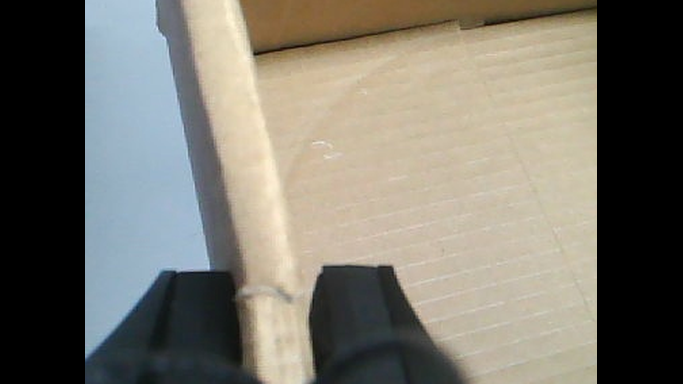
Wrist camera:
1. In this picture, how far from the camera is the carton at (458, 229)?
Depth: 325 mm.
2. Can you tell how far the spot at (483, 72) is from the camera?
It's about 360 mm away.
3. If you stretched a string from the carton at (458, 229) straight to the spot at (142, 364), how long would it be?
Around 252 mm.
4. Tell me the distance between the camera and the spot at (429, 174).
It's 332 mm away.
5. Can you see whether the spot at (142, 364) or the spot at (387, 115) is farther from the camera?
It's the spot at (387, 115).
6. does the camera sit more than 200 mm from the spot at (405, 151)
yes
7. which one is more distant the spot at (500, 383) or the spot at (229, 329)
It would be the spot at (500, 383).
